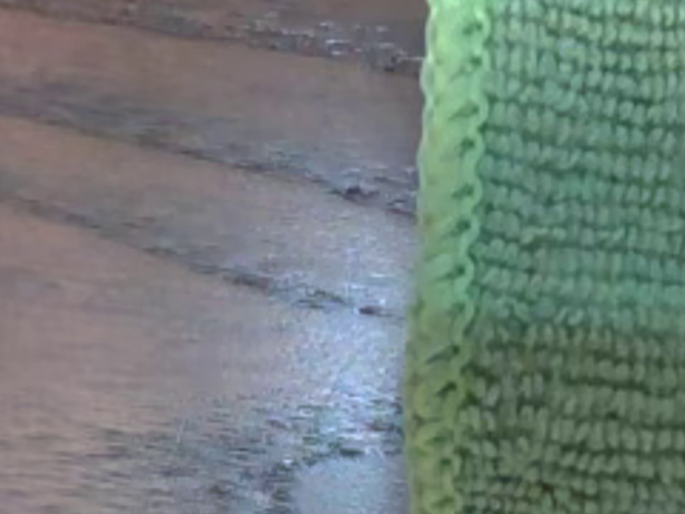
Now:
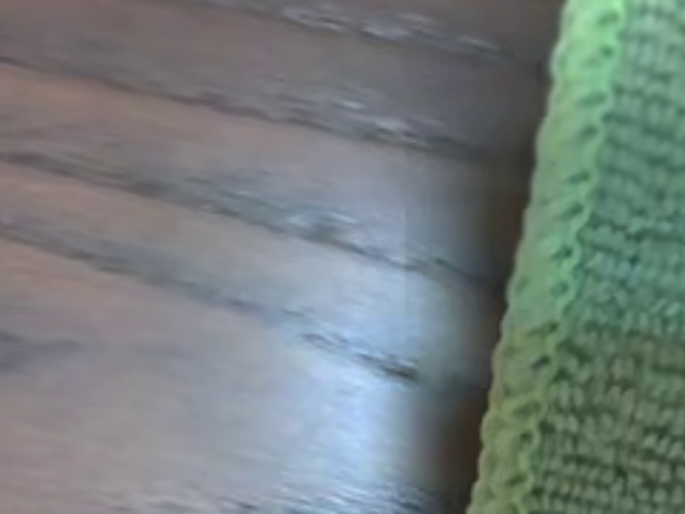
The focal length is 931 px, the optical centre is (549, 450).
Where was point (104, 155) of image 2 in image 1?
out of view
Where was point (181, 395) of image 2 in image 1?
[36, 319]
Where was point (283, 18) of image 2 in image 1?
out of view
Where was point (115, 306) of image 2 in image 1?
out of view
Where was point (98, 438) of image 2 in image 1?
out of view
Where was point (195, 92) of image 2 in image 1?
out of view
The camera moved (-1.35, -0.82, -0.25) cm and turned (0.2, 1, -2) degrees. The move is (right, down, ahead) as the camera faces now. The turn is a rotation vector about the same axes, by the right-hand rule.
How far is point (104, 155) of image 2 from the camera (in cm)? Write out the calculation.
In image 1: out of view, so can't triangulate
Depth by eye ≈ 7.7 cm
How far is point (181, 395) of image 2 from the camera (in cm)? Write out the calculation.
In image 1: (36, 319)
Lens distortion: small
Corrected for the turn = (36, 319) rotated by (-0.2, -1, 2) degrees = (20, 303)
Disparity in x = 20 − 181 = -161 px
Pixels from centre = 20 − 549 = -529 px
Depth = (focal length × move right − pixels from centre × move ahead) ÷ disparity = (931 × (-1.35) − (-529) × (-0.25)) ÷ (-161) = (-1256.85 − 132.25) ÷ (-161) = -1389.1 ÷ (-161) = 8.6 cm
